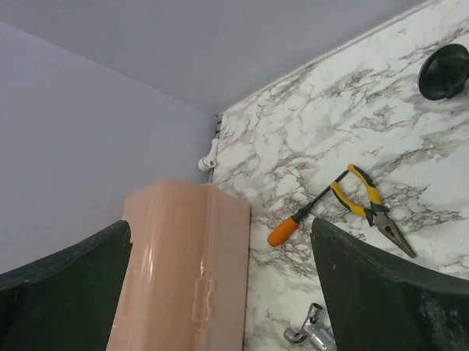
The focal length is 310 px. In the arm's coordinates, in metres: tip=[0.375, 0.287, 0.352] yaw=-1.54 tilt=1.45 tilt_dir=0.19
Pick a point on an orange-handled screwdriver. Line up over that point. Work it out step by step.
Orange-handled screwdriver: at (285, 230)
Going straight down, the gripper lands at: (463, 294)
Offset right in the picture ≈ -0.222 m
Offset up in the picture ≈ 0.137 m
Picture right, in the arm's axes = (cos(yaw), sin(yaw)) = (cos(-1.54), sin(-1.54)) = (0.031, -1.000)
Picture up, in the arm's axes = (-sin(yaw), cos(yaw)) = (1.000, 0.031)
Move = offset right × picture right + offset up × picture up = -0.222 × (0.031, -1.000) + 0.137 × (1.000, 0.031) = (0.130, 0.226) m
Goal = tip + move = (0.375, 0.287) + (0.130, 0.226) = (0.505, 0.513) m
Distance to move = √(0.130² + 0.226²) = 0.261 m
Lined up already (within 0.02 m)? 0.261 ≥ 0.02, so no
